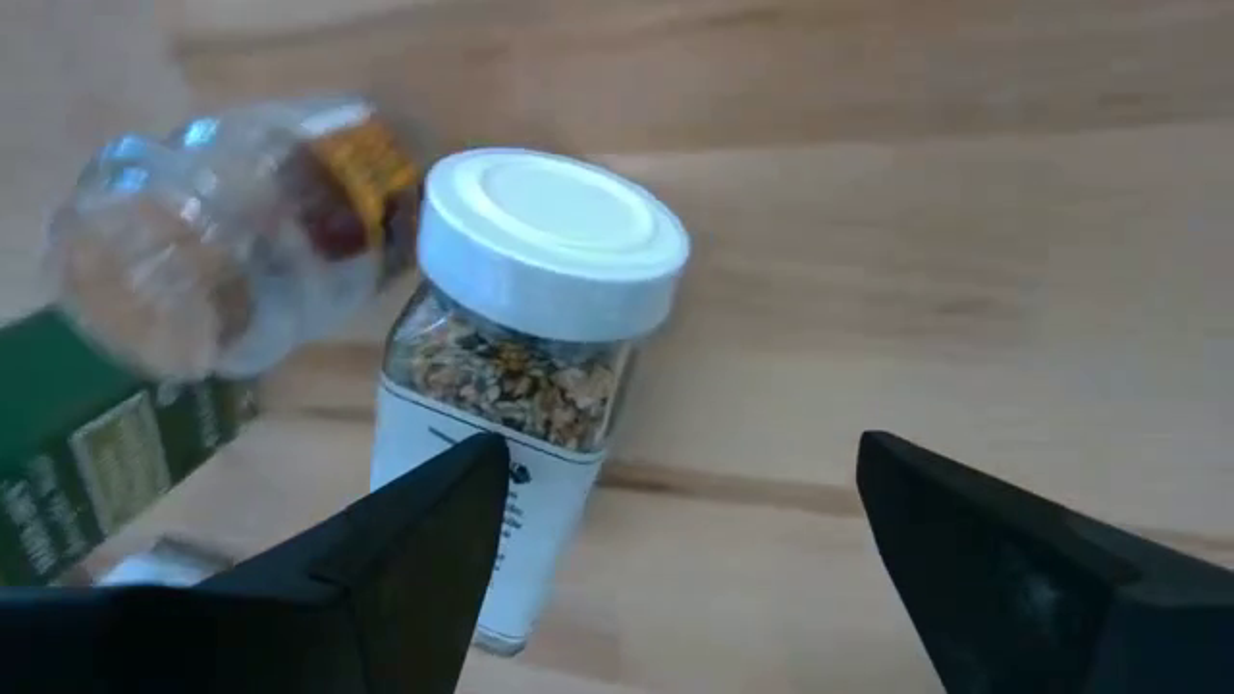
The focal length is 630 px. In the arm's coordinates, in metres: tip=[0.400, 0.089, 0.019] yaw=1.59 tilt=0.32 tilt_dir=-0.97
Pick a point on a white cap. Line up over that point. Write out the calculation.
White cap: pixel (550, 247)
Where the gripper would land: (712, 375)
Offset right in the picture ~ -0.023 m
Offset up in the picture ~ 0.036 m
Picture right, in the arm's axes = (cos(yaw), sin(yaw)) = (cos(1.59), sin(1.59)) = (-0.019, 1.000)
Picture up, in the arm's axes = (-sin(yaw), cos(yaw)) = (-1.000, -0.019)
Move = offset right * picture right + offset up * picture up = -0.023 * (-0.019, 1.000) + 0.036 * (-1.000, -0.019) = (-0.036, -0.024) m
Target = tip + move = (0.400, 0.089) + (-0.036, -0.024) = (0.364, 0.065) m
Distance to move = sqrt((-0.036)**2 + (-0.024)**2) = 0.043 m
Lined up before moving (within 0.02 m)? 0.043 >= 0.02, so no
